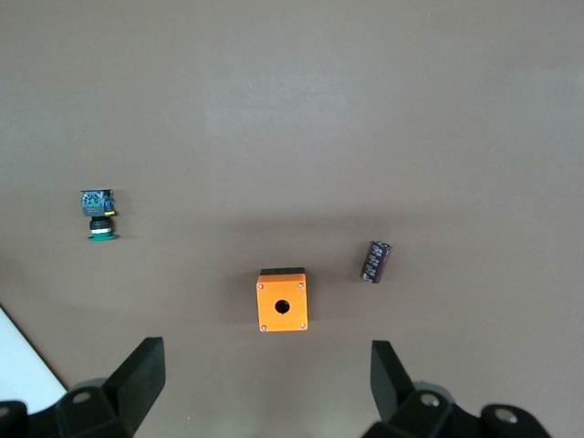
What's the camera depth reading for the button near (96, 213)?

530 millimetres from the camera.

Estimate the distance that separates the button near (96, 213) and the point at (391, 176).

It's about 451 millimetres.

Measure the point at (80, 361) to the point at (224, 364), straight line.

Approximately 251 millimetres.

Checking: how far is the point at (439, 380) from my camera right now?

608 millimetres from the camera.

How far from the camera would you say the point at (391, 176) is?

That's 540 millimetres.

